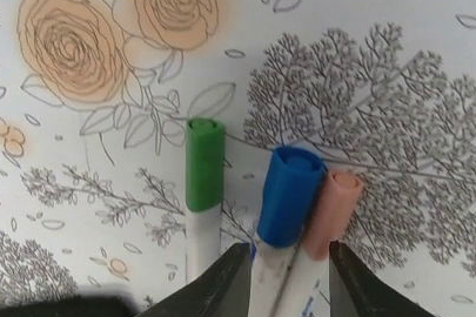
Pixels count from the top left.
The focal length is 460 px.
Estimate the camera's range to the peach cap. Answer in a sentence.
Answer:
Relative to the camera, the peach cap sits at a depth of 14.5 centimeters.
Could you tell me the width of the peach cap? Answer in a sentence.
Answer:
From the image, the width of the peach cap is estimated at 1.2 centimeters.
